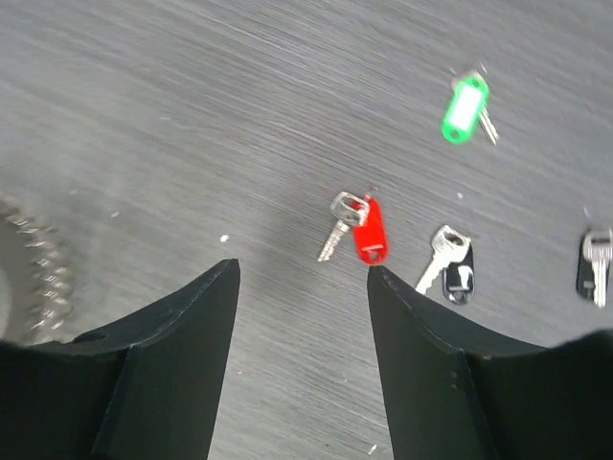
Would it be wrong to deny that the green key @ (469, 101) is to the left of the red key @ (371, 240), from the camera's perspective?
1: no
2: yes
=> 1: no
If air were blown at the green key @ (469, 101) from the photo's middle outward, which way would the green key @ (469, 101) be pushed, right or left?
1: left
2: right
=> 2: right
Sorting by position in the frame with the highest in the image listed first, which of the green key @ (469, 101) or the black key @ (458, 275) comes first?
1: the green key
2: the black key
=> 1: the green key
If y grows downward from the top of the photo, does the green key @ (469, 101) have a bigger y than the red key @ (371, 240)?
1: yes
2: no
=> 2: no
